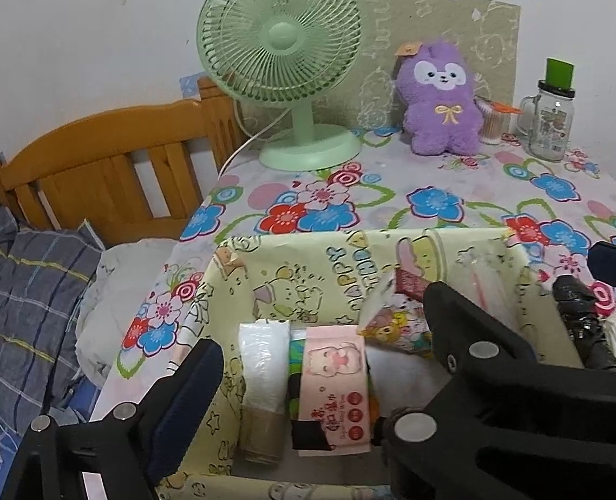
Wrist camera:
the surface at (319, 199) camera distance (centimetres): 43
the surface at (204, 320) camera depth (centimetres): 17
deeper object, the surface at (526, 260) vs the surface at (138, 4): surface at (138, 4)
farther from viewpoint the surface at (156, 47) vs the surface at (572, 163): surface at (156, 47)
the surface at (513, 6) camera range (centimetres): 42
